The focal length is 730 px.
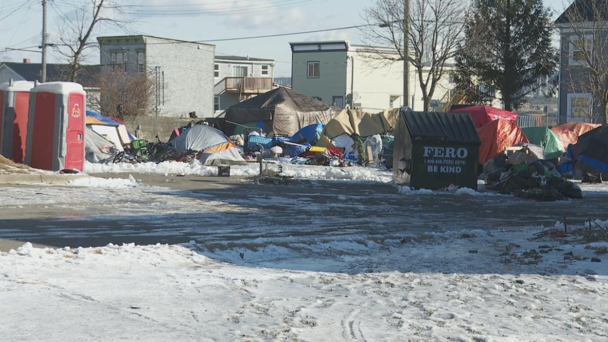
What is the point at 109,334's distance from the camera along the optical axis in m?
5.48

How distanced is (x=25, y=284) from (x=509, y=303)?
15.1ft

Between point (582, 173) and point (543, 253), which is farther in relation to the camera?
point (582, 173)

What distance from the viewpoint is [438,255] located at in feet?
32.3

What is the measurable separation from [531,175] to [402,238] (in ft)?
30.0

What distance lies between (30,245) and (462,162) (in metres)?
13.1

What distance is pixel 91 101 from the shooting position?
142 feet

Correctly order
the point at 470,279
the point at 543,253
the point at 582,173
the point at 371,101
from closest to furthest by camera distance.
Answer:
1. the point at 470,279
2. the point at 543,253
3. the point at 582,173
4. the point at 371,101

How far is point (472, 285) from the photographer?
780cm

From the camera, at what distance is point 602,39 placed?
3367cm

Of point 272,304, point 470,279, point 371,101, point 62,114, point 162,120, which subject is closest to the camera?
point 272,304

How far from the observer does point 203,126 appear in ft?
98.0

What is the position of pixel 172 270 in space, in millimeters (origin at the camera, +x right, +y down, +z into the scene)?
(-1452, 1093, 8040)

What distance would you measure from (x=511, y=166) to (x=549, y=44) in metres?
23.0

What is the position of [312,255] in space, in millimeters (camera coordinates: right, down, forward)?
(107, 1101, 9509)

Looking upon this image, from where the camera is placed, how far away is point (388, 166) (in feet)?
89.4

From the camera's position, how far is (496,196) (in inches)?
737

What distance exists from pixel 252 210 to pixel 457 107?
2046cm

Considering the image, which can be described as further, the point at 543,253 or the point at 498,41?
the point at 498,41

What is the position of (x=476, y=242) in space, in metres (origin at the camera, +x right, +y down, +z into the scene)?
(2.56, 1.07, 10.95)

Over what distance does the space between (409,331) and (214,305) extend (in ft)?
5.81

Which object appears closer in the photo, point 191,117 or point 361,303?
point 361,303

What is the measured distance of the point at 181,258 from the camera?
28.4 feet
